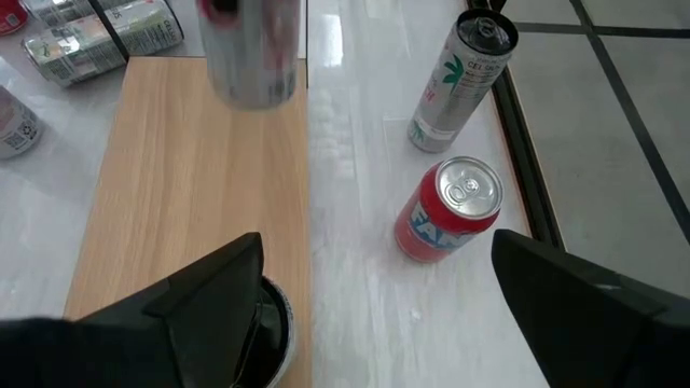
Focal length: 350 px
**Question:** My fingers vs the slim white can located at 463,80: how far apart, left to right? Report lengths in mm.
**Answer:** right: 95

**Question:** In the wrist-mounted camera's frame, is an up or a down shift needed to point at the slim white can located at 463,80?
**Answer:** up

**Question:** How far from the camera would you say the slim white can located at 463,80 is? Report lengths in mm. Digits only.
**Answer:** 317

